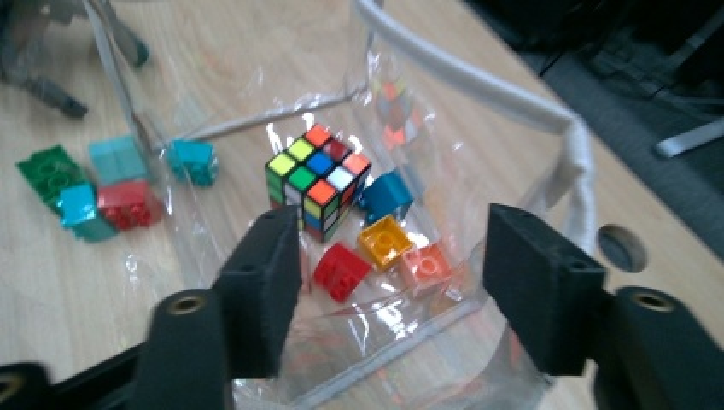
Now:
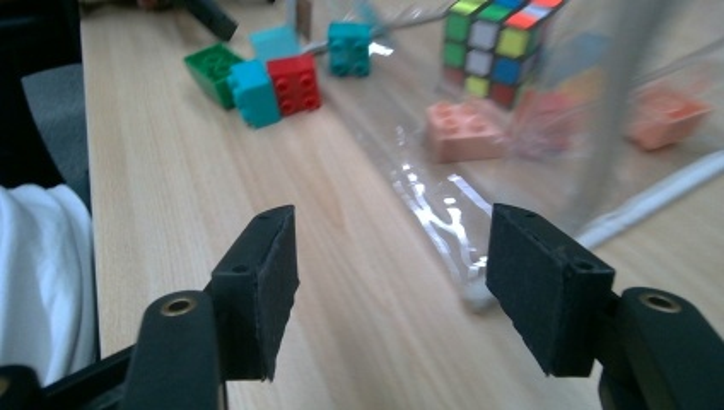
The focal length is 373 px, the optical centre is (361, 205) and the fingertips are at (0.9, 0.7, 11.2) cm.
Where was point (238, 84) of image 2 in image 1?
[65, 215]
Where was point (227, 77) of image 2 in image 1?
[58, 200]
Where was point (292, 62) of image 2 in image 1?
[125, 190]
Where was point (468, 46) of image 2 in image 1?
[285, 195]
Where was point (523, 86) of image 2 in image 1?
[331, 230]
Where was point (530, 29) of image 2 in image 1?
[323, 205]
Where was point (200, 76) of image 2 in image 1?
[32, 189]
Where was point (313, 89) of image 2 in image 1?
[145, 213]
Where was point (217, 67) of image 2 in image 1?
[51, 179]
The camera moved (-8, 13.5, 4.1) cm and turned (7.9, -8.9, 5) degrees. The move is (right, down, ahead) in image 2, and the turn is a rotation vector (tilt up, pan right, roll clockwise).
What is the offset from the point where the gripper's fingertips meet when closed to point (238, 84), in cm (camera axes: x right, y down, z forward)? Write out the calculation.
Same point in image 1: (65, 215)
Lens distortion: small
Without the rotation = (65, 215) rotated by (-7.9, 8.9, -5) degrees = (150, 285)
Disparity in y = 285 - 84 = 201 px
Pixels from centre = 285 - 205 = 80 px
Depth = (focal length · move down - pixels from centre · move ahead) / disparity = (373 · 13.5 - 80 · 4.1) / 201 = (5035.5 - 328) / 201 = 4707.5 / 201 = 23.4 cm
Right of the camera = (x - centre x) · depth / focal length = (238 - 361) · 23.4 / 373 = -7.7 cm
Down from the camera = (y - centre y) · depth / focal length = (84 - 205) · 23.4 / 373 = -7.6 cm
Offset = (right, down, depth) - fingertips = (-7.7, -7.6, 23.4) - (0.9, 0.7, 11.2) = (-8.6, -8.3, 12.2) cm
Between the fingers? no
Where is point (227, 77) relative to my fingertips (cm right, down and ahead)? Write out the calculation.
Same point in image 1: (58, 200)
Lens distortion: small
Without the rotation = (58, 200) rotated by (-7.9, 8.9, -5) degrees = (144, 271)
Disparity in y = 271 - 77 = 194 px
Pixels from centre = 271 - 205 = 66 px
Depth = (focal length · move down - pixels from centre · move ahead) / disparity = (373 · 13.5 - 66 · 4.1) / 194 = (5035.5 - 270.6) / 194 = 4764.9 / 194 = 24.6 cm
Right of the camera = (x - centre x) · depth / focal length = (227 - 361) · 24.6 / 373 = -8.8 cm
Down from the camera = (y - centre y) · depth / focal length = (77 - 205) · 24.6 / 373 = -8.4 cm
Offset = (right, down, depth) - fingertips = (-8.8, -8.4, 24.6) - (0.9, 0.7, 11.2) = (-9.7, -9.1, 13.4) cm
Between the fingers? no
